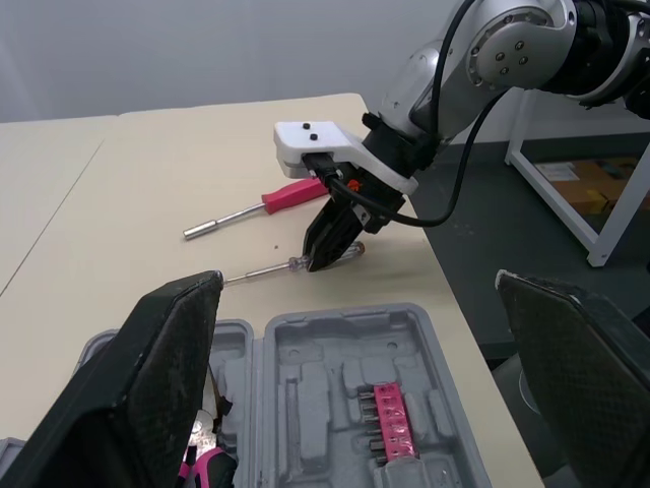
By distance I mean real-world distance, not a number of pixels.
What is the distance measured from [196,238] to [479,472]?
30.5 centimetres

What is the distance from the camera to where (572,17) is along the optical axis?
23.5cm

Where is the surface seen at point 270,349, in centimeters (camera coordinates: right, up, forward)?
(-3.9, -7.0, 27.2)

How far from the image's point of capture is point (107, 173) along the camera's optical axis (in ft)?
1.624

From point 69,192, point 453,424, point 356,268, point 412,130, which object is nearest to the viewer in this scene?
point 453,424

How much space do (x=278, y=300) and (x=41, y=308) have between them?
20.0 centimetres

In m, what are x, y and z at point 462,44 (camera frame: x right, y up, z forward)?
(0.083, 0.125, 0.246)

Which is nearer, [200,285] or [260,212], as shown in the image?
[200,285]

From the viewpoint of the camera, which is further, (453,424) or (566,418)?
(453,424)

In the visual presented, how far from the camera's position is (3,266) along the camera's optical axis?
0.371 m

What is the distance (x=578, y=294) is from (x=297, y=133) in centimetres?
22.9

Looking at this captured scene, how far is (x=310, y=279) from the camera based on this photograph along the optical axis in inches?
13.60

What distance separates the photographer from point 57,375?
0.920 feet

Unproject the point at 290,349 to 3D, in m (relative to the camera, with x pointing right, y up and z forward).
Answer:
(-0.026, -0.072, 0.281)

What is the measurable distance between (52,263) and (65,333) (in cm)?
9.9

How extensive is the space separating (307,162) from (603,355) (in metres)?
0.227

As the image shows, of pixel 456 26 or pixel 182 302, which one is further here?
pixel 456 26

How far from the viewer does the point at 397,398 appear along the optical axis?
0.805 feet

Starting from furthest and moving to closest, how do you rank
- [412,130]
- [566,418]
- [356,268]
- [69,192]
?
[69,192]
[356,268]
[412,130]
[566,418]

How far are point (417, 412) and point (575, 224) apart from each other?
1410 mm

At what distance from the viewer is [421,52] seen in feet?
0.924

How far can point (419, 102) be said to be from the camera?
27.7 cm

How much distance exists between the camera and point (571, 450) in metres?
0.073
